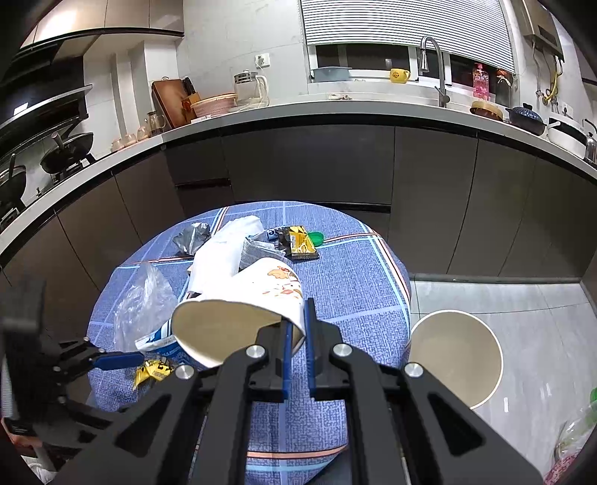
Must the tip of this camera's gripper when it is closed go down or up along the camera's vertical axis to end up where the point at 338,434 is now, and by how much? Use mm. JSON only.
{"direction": "down", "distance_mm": 131}

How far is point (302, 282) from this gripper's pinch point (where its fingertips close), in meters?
0.20

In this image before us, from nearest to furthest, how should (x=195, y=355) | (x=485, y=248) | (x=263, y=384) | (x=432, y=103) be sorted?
1. (x=263, y=384)
2. (x=195, y=355)
3. (x=485, y=248)
4. (x=432, y=103)

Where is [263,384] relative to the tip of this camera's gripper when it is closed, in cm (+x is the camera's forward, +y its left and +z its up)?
(-6.3, 1.3, -0.9)

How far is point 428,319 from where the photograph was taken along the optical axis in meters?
0.35

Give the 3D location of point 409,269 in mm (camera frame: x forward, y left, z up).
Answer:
(998, -520, -104)

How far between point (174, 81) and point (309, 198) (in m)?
1.28

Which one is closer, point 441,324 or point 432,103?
point 441,324

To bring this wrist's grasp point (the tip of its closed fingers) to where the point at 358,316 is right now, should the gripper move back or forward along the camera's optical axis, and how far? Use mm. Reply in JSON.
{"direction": "forward", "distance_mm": 130}

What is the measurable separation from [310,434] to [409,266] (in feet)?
3.21

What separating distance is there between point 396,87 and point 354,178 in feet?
2.50

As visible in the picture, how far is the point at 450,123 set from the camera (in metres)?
0.58

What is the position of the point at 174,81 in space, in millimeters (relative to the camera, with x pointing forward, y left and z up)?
(1066, 841, 1118)

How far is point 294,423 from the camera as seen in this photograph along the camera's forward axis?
164 millimetres

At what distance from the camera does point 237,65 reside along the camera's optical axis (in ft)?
3.50

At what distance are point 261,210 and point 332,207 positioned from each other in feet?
1.47

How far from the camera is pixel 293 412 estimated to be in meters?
0.17

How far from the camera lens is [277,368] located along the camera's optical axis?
73mm

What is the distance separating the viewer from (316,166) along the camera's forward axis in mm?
820

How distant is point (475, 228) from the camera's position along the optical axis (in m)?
0.77

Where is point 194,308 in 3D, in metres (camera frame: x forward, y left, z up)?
(0.126, 0.064, -0.037)

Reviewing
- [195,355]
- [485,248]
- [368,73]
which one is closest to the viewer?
[195,355]

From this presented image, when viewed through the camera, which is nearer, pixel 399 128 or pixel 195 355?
pixel 195 355

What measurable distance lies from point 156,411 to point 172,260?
40.7 cm

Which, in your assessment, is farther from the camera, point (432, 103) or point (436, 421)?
point (432, 103)

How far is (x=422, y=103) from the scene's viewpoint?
97.4 centimetres

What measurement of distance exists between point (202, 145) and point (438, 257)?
1171 mm
